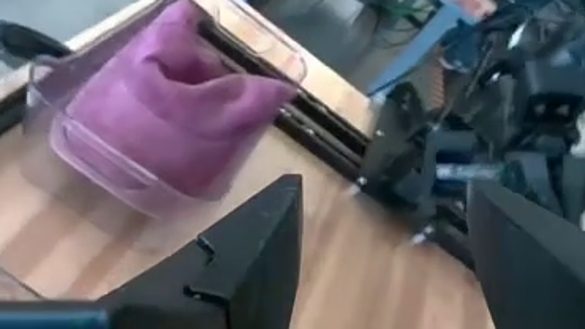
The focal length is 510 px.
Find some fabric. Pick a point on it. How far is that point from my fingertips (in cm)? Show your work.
Where the fingertips would meet: pixel (399, 205), depth ≈ 11.0 cm
Fabric: pixel (181, 116), depth ≈ 45.0 cm
Ahead = object depth - fingertip depth = 45.0 - 11.0 = 34.0 cm
Right of the fingertips ≈ -16.0 cm
Down from the fingertips ≈ -1.9 cm
Distance = √(ahead² + right² + down²) = √(34.0² + (-16.0)² + (-1.9)²) = 37.6 cm
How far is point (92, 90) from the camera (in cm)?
45.2
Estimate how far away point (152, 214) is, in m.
0.424
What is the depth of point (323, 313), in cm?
51.5
